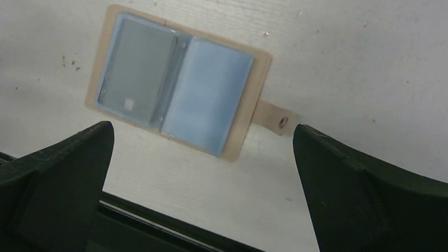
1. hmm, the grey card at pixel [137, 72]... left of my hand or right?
It's left for the grey card at pixel [137, 72].
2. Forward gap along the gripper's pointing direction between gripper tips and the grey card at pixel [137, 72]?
About 11.3cm, forward only.
